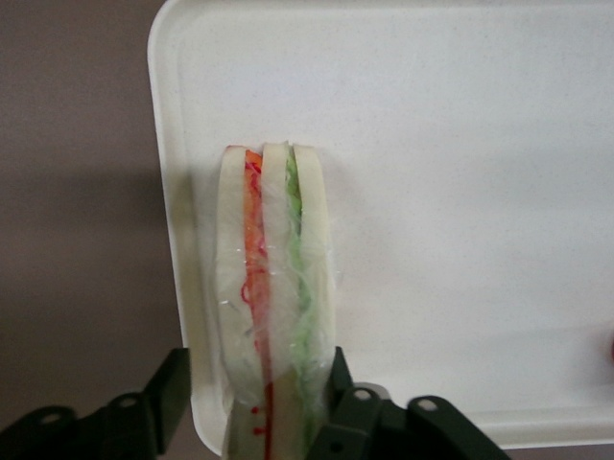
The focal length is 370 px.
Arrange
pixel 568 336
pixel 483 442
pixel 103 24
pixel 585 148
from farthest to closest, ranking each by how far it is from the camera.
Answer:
pixel 568 336
pixel 585 148
pixel 103 24
pixel 483 442

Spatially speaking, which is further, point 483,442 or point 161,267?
point 161,267

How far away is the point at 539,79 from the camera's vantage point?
0.630 feet

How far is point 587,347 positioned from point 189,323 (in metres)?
0.24

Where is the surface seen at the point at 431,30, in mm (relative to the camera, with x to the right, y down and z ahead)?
(61, -102, 185)

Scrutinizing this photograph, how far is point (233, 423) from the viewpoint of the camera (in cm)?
12.6

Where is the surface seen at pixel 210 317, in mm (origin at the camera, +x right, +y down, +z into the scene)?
(-57, 48, 214)

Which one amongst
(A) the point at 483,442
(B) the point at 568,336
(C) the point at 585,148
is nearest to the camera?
(A) the point at 483,442

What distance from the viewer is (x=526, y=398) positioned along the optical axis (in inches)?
9.35

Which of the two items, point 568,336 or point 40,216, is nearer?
point 40,216

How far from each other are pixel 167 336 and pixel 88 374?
0.182 feet

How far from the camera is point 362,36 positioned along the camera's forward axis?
0.18 meters

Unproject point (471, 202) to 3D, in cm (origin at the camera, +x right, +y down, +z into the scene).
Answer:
(9.0, -1.8, 20.6)

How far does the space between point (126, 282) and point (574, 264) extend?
0.854 ft

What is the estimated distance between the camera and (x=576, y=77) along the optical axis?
0.631 feet

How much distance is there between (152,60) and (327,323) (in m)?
0.15

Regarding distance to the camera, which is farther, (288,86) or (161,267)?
(161,267)

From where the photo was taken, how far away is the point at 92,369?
224mm

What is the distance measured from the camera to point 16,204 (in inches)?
7.86

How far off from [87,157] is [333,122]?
0.13 meters

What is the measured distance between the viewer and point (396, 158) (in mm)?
199

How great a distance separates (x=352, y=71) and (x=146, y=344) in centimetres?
19.4

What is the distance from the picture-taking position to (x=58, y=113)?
0.622 ft
